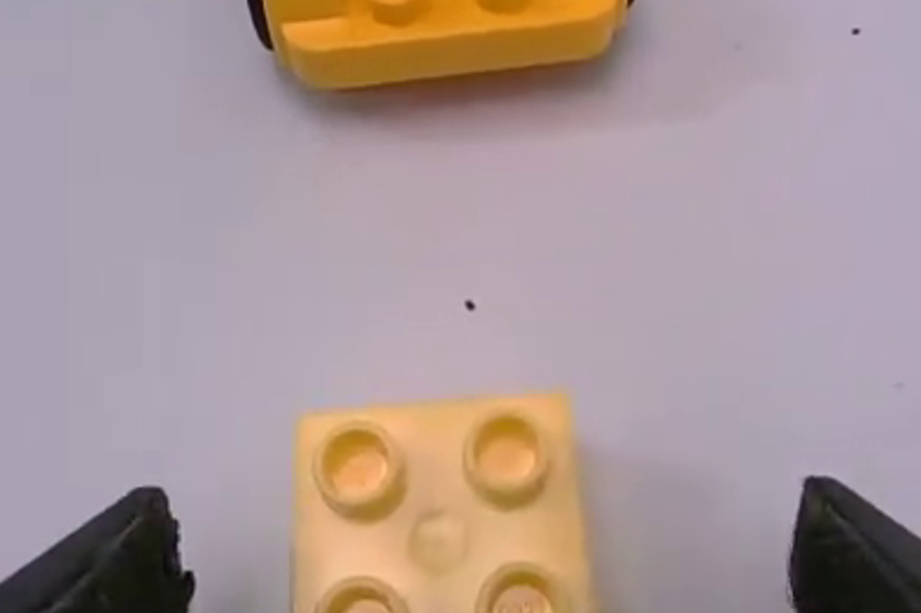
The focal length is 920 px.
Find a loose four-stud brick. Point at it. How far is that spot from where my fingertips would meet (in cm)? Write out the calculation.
Where the fingertips would meet: at (487, 534), depth ≈ 9.5 cm
Loose four-stud brick: at (446, 565), depth ≈ 9.5 cm
Ahead = object depth − fingertip depth = 9.5 − 9.5 = 0.0 cm
Right of the fingertips ≈ -0.4 cm
Down from the fingertips ≈ 0.3 cm
Total distance = √(ahead² + right² + down²) = √(0.0² + (-0.4)² + 0.3²) = 0.5 cm
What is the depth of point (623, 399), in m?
0.126
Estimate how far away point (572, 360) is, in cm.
12.9
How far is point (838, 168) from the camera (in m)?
0.145
